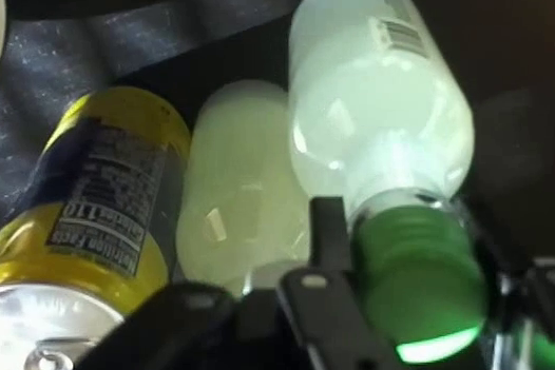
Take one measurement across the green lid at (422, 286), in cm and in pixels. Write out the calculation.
Real size ~ 2.6 cm
Endpoints: (412, 206), (429, 339)
Size in the image = sqrt((429 - 412)**2 + (339 - 206)**2) = 134 px
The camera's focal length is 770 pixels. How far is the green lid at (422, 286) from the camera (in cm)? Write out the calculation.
Depth = focal length * real size / size in the image = 770 * 2.6 / 134 = 14.9 cm
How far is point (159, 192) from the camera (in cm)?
25.7
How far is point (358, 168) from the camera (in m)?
0.183
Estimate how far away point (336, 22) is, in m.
0.224
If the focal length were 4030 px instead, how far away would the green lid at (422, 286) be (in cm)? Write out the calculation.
Depth = focal length * real size / size in the image = 4030 * 2.6 / 134 = 78.2 cm
